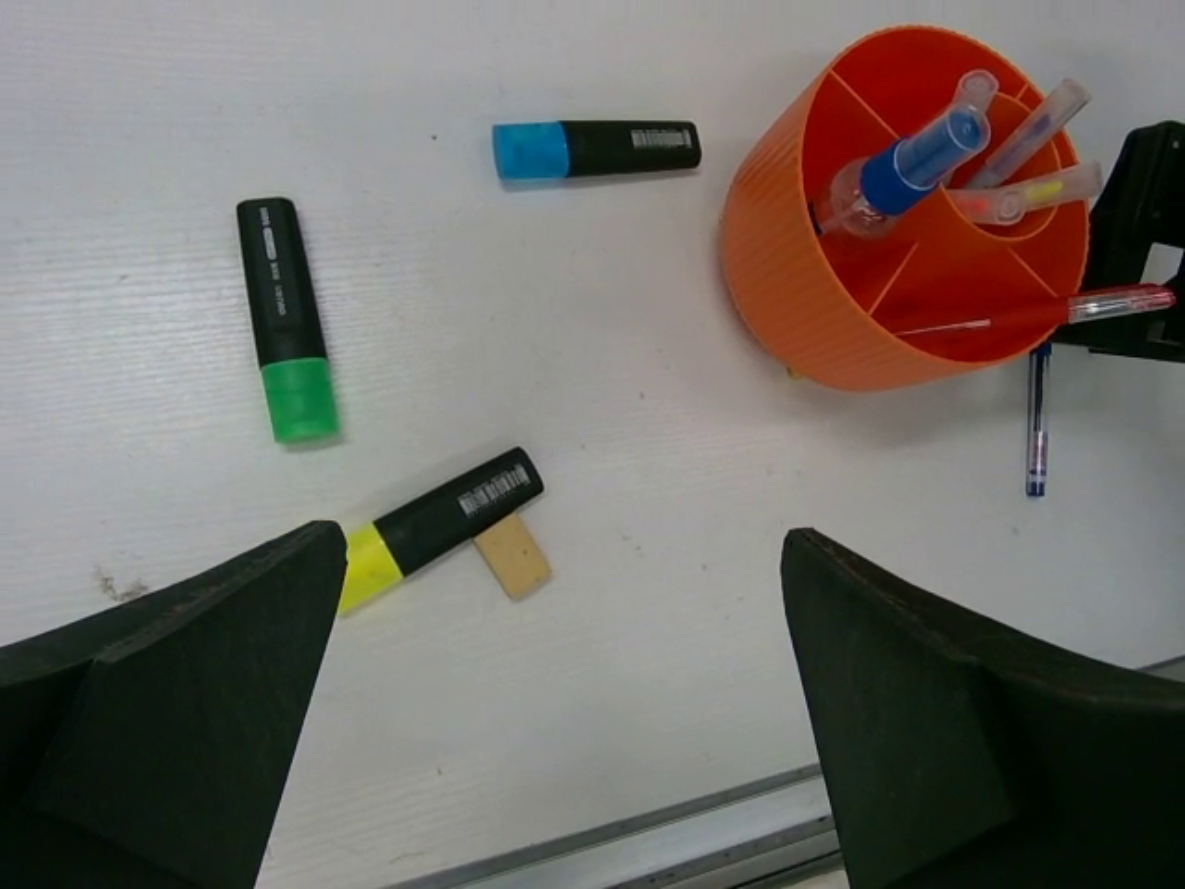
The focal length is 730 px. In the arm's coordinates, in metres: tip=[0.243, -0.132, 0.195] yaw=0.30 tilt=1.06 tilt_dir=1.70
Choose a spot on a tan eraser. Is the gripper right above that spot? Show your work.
Tan eraser: pixel (515, 560)
Where the gripper would land: (454, 552)
Gap right in the picture ~ 0.027 m
Gap up in the picture ~ -0.003 m
Picture right, in the arm's axes = (cos(yaw), sin(yaw)) = (cos(0.30), sin(0.30)) = (0.955, 0.296)
Picture up, in the arm's axes = (-sin(yaw), cos(yaw)) = (-0.296, 0.955)
Move = gap right * picture right + gap up * picture up = 0.027 * (0.955, 0.296) + (-0.003) * (-0.296, 0.955) = (0.027, 0.005) m
Goal = tip + move = (0.243, -0.132) + (0.027, 0.005) = (0.270, -0.127) m
Length of the move = sqrt(0.027**2 + 0.005**2) = 0.027 m
Lined up (within 0.02 m)? 0.027 >= 0.02, so no
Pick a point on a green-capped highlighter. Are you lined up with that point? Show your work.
Green-capped highlighter: pixel (289, 343)
Where the gripper would land: (454, 552)
Gap right in the picture ~ -0.070 m
Gap up in the picture ~ 0.084 m
Picture right, in the arm's axes = (cos(yaw), sin(yaw)) = (cos(0.30), sin(0.30)) = (0.955, 0.296)
Picture up, in the arm's axes = (-sin(yaw), cos(yaw)) = (-0.296, 0.955)
Move = gap right * picture right + gap up * picture up = -0.070 * (0.955, 0.296) + 0.084 * (-0.296, 0.955) = (-0.092, 0.059) m
Goal = tip + move = (0.243, -0.132) + (-0.092, 0.059) = (0.151, -0.073) m
Length of the move = sqrt((-0.092)**2 + 0.059**2) = 0.109 m
Lined up (within 0.02 m)? 0.109 >= 0.02, so no
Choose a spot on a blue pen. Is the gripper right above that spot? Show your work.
Blue pen: pixel (1039, 434)
Where the gripper would land: (454, 552)
Gap right in the picture ~ 0.329 m
Gap up in the picture ~ 0.070 m
Picture right, in the arm's axes = (cos(yaw), sin(yaw)) = (cos(0.30), sin(0.30)) = (0.955, 0.296)
Picture up, in the arm's axes = (-sin(yaw), cos(yaw)) = (-0.296, 0.955)
Move = gap right * picture right + gap up * picture up = 0.329 * (0.955, 0.296) + 0.070 * (-0.296, 0.955) = (0.293, 0.164) m
Goal = tip + move = (0.243, -0.132) + (0.293, 0.164) = (0.536, 0.032) m
Length of the move = sqrt(0.293**2 + 0.164**2) = 0.336 m
Lined up (within 0.02 m)? 0.336 >= 0.02, so no
